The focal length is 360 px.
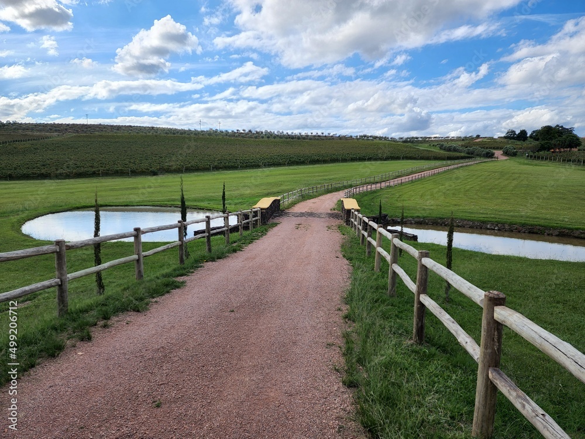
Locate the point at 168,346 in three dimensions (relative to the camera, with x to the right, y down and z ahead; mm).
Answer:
(-1749, 1799, 5023)

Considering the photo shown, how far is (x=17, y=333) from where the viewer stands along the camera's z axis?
5.34 m

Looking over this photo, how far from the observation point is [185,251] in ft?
37.0

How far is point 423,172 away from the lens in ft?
190

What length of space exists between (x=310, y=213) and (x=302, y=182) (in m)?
22.1

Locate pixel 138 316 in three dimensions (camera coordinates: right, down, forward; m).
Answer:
(-2.71, 1.70, 6.25)

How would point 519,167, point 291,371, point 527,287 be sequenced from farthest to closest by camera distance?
point 519,167 → point 527,287 → point 291,371

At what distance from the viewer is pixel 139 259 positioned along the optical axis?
27.5ft

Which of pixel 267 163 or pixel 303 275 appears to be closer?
pixel 303 275

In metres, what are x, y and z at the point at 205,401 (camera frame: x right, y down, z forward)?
(-0.93, 1.94, 3.80)

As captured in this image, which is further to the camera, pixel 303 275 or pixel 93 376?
pixel 303 275

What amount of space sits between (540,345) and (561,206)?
110ft

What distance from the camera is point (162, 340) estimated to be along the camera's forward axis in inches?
205

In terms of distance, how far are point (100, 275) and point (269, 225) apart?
984cm

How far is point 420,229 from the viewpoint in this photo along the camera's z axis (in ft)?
82.0

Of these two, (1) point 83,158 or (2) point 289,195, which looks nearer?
(2) point 289,195

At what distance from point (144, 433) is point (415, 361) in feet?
10.6

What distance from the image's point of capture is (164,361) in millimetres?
4617

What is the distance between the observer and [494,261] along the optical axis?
15.5m

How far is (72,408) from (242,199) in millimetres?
29858

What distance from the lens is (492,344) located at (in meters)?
3.12

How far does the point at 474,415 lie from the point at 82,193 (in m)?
43.3

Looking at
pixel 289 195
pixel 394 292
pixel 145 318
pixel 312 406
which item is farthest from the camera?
pixel 289 195
